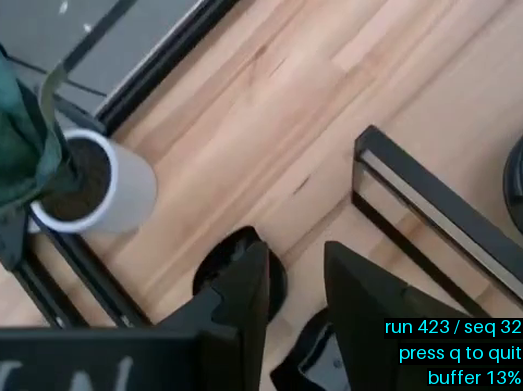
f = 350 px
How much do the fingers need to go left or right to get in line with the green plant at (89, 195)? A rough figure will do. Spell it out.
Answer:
Left by seventeen centimetres
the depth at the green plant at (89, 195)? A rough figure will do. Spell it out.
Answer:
Thirty-two centimetres
